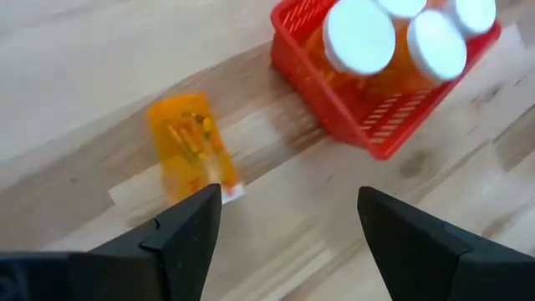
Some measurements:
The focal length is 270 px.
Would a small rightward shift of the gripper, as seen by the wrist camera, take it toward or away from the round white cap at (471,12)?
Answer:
toward
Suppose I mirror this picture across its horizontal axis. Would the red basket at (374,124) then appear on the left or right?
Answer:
right
